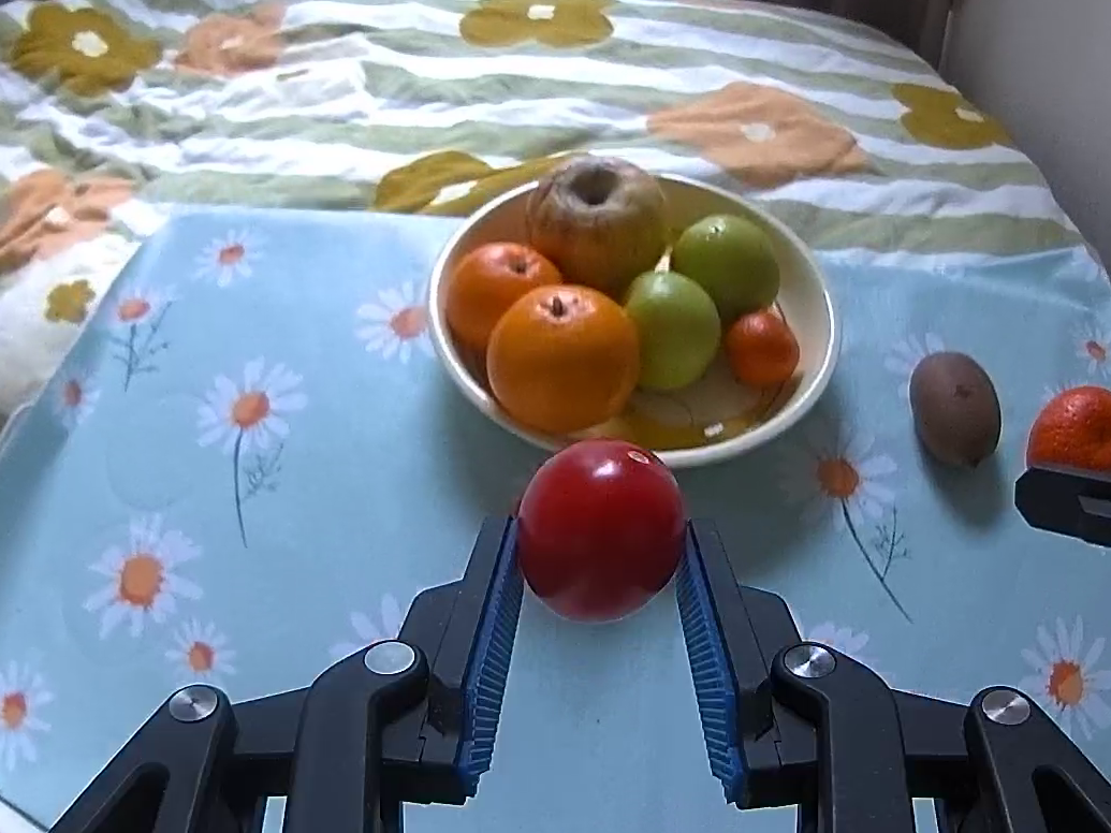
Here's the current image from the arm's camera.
Operator: Work out the camera-relative left/right, up/down and forward/back move that takes the red tomato at (602,528) to the spot where the fruit bowl at (820,327) is.
Robot: Right by 4.3 in, up by 1.8 in, forward by 8.4 in.
Operator: Is the measured width of the red tomato at (602,528) below 2 in? Reply YES or NO.
Robot: YES.
